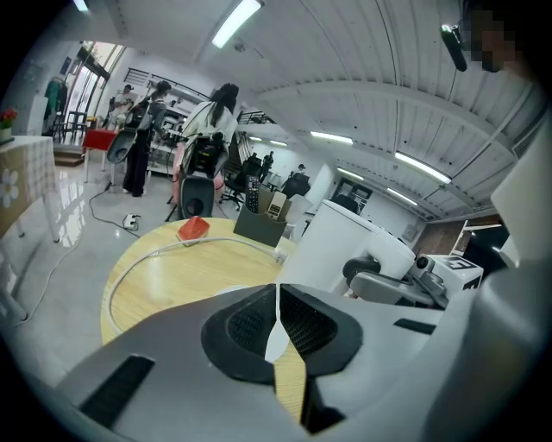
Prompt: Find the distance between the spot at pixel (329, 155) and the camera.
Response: I'd estimate 421.3 centimetres.

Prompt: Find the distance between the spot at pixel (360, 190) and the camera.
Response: I'd estimate 409.6 centimetres.

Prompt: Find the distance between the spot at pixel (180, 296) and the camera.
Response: I'd estimate 16.6 centimetres.

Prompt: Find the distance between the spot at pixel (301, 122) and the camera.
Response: I'd estimate 336.3 centimetres.

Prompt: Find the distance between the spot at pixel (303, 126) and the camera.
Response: I'd estimate 359.4 centimetres.

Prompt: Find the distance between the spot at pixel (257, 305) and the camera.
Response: I'd estimate 7.9 centimetres.

